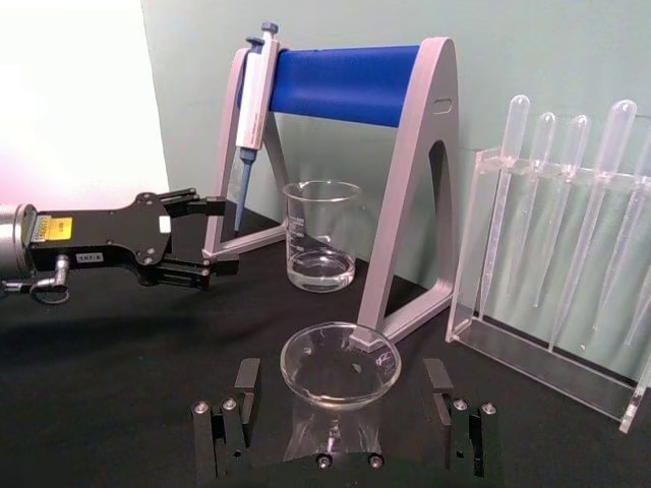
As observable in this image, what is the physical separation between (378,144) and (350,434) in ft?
1.344

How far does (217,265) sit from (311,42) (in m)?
0.368

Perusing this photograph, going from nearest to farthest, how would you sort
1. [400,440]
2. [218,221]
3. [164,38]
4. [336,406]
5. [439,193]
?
[336,406]
[400,440]
[439,193]
[218,221]
[164,38]

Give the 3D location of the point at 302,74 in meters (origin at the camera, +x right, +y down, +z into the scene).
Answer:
(-0.021, -0.179, 0.420)

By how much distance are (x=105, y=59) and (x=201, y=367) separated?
0.821 m

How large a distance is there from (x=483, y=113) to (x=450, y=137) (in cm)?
6.6

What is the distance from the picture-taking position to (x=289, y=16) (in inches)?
21.75

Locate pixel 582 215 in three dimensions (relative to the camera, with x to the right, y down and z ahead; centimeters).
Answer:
(22.3, -2.5, 34.1)

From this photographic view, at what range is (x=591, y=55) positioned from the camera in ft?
1.024

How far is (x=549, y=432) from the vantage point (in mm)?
294

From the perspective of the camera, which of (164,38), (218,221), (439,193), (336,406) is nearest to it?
(336,406)

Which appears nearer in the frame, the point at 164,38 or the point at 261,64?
the point at 261,64

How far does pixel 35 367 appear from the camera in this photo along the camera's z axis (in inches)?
13.86

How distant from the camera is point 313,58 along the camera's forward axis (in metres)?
0.409

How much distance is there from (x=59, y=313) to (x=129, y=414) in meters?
0.192

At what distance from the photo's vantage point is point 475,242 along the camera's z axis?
1.197 ft

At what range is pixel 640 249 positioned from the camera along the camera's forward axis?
0.320 meters

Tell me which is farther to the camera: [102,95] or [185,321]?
[102,95]

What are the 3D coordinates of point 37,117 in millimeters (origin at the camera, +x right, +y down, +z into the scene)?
(-607, -270, 843)

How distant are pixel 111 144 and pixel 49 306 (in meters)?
0.618

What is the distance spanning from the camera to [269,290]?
19.01 inches

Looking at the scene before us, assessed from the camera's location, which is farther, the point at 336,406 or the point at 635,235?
the point at 635,235

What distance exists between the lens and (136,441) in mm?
282
